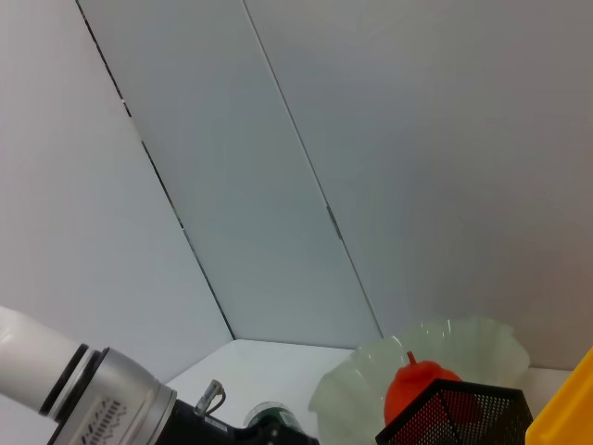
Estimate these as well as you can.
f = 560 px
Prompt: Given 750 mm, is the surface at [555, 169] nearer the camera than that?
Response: yes

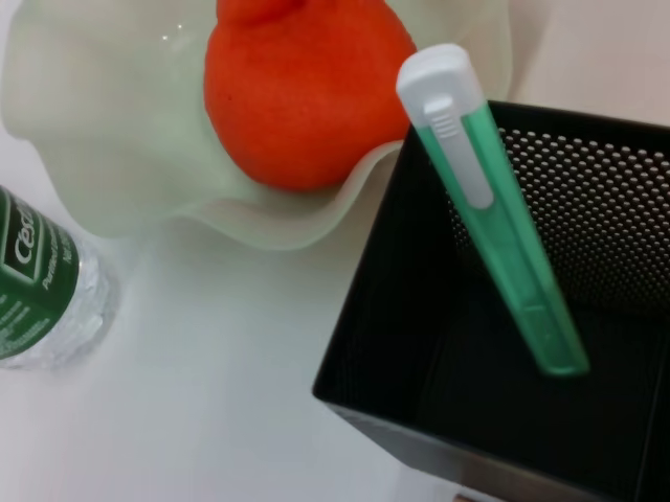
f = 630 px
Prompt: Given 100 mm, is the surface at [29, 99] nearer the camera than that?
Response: no

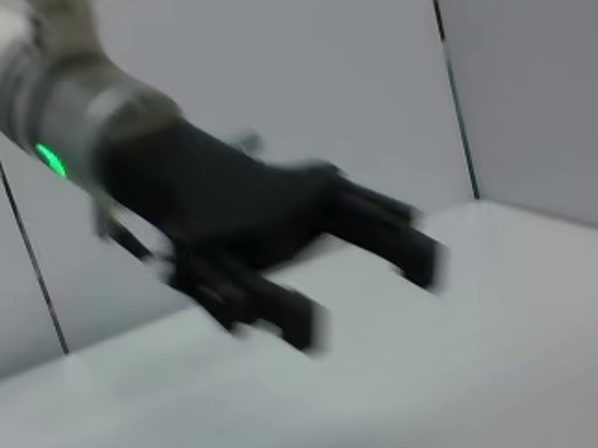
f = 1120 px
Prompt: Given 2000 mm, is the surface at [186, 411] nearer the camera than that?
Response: yes

